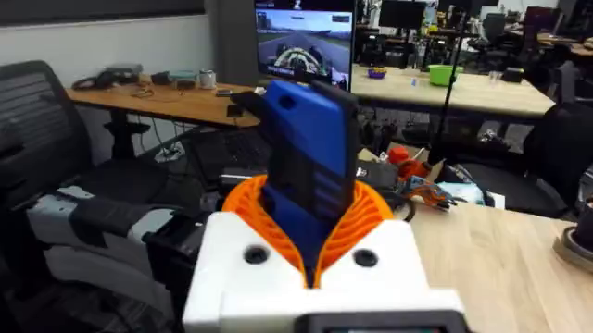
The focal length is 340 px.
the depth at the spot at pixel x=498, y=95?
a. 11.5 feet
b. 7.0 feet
b

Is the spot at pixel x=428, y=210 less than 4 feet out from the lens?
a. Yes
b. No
a

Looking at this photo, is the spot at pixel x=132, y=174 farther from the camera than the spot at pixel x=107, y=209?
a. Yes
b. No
a

